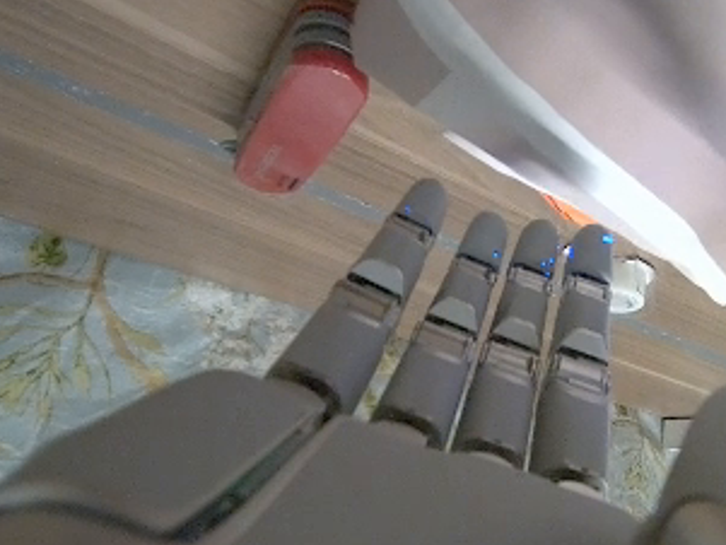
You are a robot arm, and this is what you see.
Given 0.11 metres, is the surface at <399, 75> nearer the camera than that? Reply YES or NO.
NO
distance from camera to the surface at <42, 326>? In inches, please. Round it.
21 inches
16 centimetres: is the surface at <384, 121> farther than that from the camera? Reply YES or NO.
YES
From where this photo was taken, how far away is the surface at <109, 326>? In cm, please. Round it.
56 centimetres
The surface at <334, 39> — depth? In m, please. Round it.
0.21 metres
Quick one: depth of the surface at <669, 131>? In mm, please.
149 millimetres
